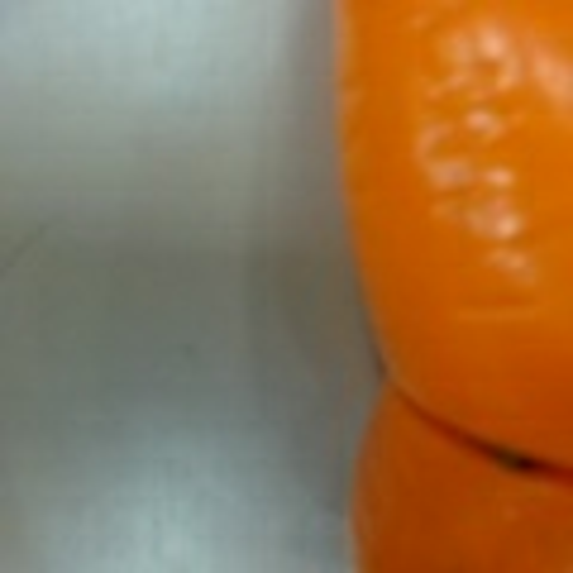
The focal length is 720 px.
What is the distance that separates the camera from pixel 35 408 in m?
0.084

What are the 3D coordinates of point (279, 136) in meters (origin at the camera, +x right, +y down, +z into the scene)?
(-0.003, -0.017, 0.070)

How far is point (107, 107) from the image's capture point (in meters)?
0.070

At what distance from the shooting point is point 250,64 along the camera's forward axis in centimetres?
6.7

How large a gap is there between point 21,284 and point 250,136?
3.0cm

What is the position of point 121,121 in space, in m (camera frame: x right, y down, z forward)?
(-0.018, -0.018, 0.070)

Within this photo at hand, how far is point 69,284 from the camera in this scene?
3.05 inches

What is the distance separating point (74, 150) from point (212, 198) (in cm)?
1.4

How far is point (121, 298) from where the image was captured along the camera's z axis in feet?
0.256

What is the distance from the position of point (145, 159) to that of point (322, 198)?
0.058 feet

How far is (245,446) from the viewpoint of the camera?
0.283ft

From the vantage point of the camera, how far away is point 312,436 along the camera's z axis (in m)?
0.085

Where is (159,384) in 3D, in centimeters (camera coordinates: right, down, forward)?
(-1.7, 0.9, 8.3)

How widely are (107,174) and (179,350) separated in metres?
0.021

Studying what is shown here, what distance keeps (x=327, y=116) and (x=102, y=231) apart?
26mm

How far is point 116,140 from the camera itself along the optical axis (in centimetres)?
7.1

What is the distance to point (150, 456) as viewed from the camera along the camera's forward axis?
0.286ft

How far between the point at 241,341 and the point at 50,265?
2.2 cm
